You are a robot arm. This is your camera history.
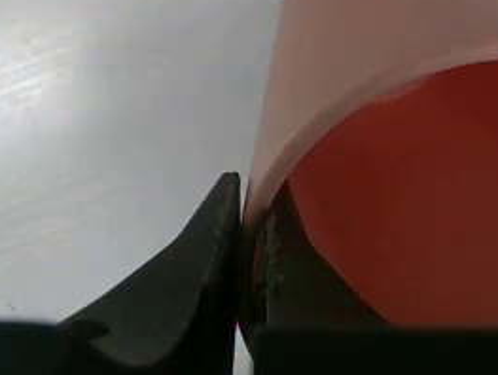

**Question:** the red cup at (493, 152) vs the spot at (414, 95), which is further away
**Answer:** The spot at (414, 95).

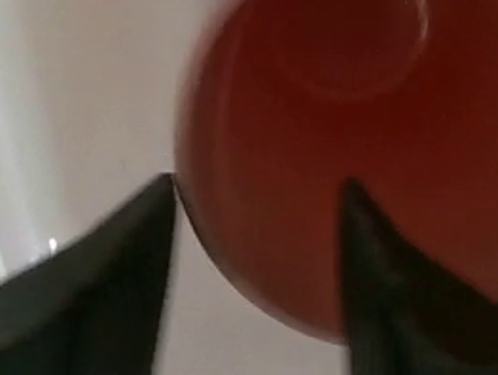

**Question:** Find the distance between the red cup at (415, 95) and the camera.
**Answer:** 21.6 centimetres.

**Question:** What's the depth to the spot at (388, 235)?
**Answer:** 11.0 centimetres.

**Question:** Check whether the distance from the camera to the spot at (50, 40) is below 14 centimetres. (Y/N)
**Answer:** N.

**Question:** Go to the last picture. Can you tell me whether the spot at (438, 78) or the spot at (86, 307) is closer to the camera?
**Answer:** The spot at (86, 307).

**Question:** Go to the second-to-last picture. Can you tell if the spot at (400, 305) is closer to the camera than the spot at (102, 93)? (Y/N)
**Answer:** Y.

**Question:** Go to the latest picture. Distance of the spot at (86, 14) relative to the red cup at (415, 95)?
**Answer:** 10.7 centimetres.

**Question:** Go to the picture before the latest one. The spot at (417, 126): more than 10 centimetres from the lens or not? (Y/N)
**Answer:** Y.

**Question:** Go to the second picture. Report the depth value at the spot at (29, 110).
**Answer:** 14.7 centimetres.

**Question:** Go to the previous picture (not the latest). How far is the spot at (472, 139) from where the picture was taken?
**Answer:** 21.4 centimetres.

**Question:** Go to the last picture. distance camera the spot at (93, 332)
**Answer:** 8.8 centimetres.

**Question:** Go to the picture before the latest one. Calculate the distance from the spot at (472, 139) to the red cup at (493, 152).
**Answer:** 1.0 centimetres.

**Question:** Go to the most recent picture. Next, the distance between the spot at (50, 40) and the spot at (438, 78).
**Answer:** 12.1 centimetres.

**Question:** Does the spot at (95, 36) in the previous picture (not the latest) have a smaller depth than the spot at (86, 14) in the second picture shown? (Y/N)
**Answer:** N.

